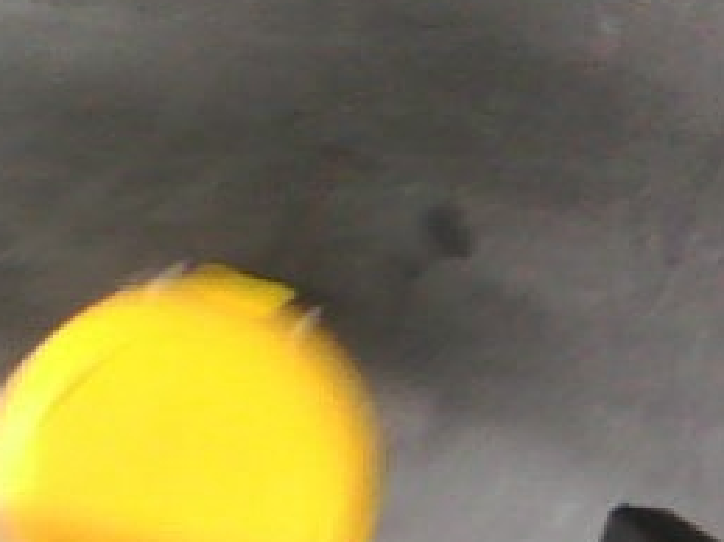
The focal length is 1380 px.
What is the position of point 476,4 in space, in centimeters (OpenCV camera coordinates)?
(1.7, -4.0, 21.3)

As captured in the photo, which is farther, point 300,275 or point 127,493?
point 300,275

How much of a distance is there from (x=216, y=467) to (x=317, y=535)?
1.1cm

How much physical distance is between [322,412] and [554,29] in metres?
0.102

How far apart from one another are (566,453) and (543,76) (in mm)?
57

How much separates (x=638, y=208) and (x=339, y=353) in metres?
0.050

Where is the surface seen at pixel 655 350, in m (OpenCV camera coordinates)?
(0.043, 0.012, 0.214)

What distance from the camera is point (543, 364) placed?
0.696 ft

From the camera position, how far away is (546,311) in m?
0.213

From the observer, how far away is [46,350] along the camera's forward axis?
13.4 cm

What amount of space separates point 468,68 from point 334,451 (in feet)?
0.315

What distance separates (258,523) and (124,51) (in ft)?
0.322

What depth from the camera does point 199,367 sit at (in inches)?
5.12

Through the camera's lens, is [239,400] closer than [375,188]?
Yes

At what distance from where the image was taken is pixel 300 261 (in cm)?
20.8

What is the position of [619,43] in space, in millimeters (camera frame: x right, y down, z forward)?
(38, -34, 215)

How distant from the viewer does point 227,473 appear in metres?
0.130

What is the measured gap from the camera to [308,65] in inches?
8.24

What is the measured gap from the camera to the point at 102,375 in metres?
0.129

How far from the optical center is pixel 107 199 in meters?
0.205

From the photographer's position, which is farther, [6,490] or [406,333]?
[406,333]
